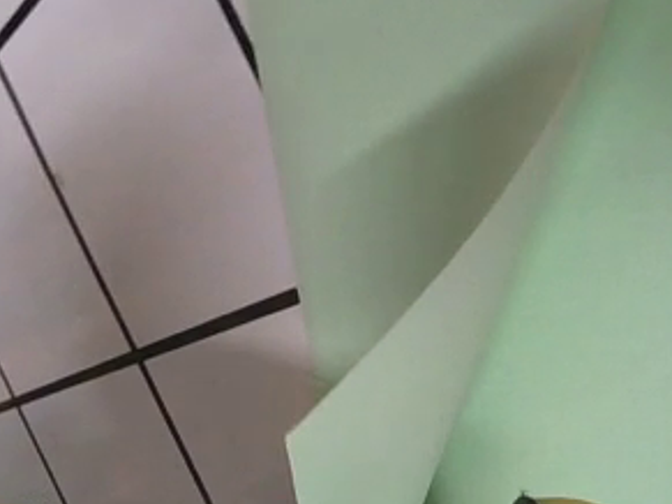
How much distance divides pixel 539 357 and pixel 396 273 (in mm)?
33

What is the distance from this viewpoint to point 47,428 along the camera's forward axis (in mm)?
329

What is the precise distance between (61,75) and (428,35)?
121mm

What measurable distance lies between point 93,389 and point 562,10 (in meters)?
0.205

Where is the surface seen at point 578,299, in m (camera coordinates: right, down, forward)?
(0.041, 0.008, 0.161)

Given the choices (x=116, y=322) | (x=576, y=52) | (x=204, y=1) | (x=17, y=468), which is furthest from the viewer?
(x=17, y=468)

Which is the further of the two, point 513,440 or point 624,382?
point 513,440

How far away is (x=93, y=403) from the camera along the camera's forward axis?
29.6 centimetres

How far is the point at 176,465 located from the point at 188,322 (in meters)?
0.056

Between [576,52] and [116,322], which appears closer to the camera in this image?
[576,52]

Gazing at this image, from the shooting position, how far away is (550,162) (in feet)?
0.501

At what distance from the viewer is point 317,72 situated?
18.1cm

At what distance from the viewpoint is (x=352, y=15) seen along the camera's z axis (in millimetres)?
170

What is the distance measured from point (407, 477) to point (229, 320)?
0.072 meters

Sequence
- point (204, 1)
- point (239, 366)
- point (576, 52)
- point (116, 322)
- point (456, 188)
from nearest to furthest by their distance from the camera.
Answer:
point (576, 52)
point (456, 188)
point (204, 1)
point (239, 366)
point (116, 322)

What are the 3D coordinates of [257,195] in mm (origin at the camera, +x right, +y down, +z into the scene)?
(-18, -13, 206)

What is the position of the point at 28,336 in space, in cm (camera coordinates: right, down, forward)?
(-10.7, 2.9, 31.1)

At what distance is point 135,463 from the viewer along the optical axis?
0.292 metres

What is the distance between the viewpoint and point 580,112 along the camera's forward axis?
0.484ft

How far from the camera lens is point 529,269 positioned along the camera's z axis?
0.165 m

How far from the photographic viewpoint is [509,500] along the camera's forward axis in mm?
188

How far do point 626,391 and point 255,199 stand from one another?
9.0 centimetres
